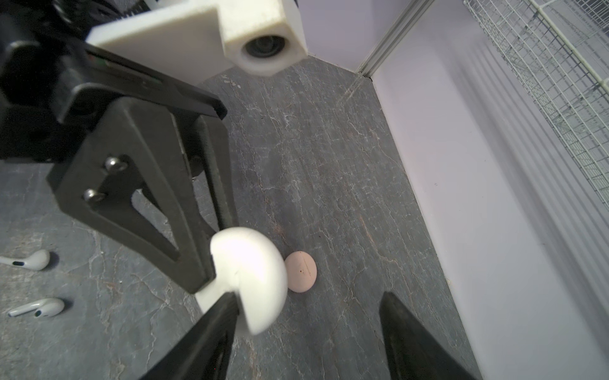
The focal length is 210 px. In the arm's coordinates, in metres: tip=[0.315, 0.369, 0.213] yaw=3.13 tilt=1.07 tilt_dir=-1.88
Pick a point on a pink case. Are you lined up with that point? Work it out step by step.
Pink case: at (300, 271)
Where the gripper would land, going straight down: (225, 313)
Gap right in the image ≈ 0.083 m
Gap up in the image ≈ 0.048 m
Image right, in the arm's axes = (cos(yaw), sin(yaw)) = (cos(3.13), sin(3.13)) = (-1.000, 0.012)
Image up, in the arm's axes = (-sin(yaw), cos(yaw)) = (-0.012, -1.000)
Move = gap right × image right + gap up × image up = 0.083 × (-1.000, 0.012) + 0.048 × (-0.012, -1.000) = (-0.084, -0.047) m
Goal = tip + move = (0.315, 0.369) + (-0.084, -0.047) = (0.231, 0.322) m
Distance to move = √((-0.084)² + (-0.047)²) = 0.096 m
Lined up (within 0.02 m)? 0.096 ≥ 0.02, so no
